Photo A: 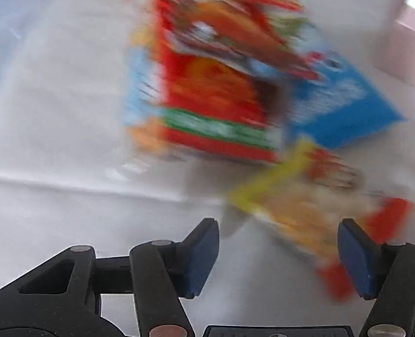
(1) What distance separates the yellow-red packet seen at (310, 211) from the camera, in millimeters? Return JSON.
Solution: {"answer_mm": 184}
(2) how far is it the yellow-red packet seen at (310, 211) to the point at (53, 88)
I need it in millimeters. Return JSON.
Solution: {"answer_mm": 187}
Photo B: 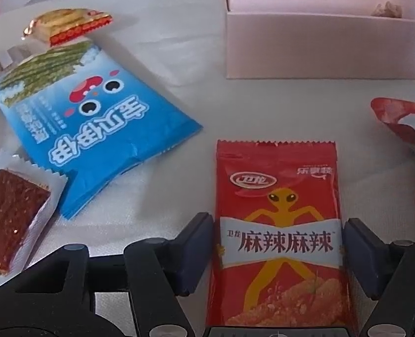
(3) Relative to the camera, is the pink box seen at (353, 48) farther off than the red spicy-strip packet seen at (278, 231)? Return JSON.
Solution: {"answer": true}
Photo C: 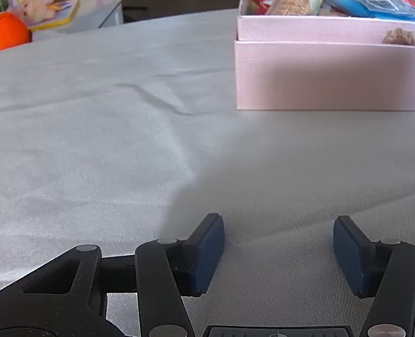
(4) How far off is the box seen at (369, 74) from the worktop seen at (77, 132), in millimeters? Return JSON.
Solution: {"answer_mm": 203}
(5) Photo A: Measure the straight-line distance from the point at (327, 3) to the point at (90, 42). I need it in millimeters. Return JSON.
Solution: {"answer_mm": 253}
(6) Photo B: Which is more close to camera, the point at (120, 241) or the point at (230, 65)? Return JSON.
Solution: {"answer": "point at (120, 241)"}
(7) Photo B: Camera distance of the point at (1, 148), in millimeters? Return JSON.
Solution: {"answer_mm": 197}
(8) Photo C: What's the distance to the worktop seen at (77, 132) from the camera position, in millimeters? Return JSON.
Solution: {"answer_mm": 248}
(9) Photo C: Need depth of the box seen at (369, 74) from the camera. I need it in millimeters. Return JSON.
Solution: {"answer_mm": 221}
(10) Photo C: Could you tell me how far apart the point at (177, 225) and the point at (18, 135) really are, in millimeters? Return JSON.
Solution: {"answer_mm": 156}
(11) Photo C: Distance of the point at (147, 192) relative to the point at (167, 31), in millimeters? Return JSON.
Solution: {"answer_mm": 252}
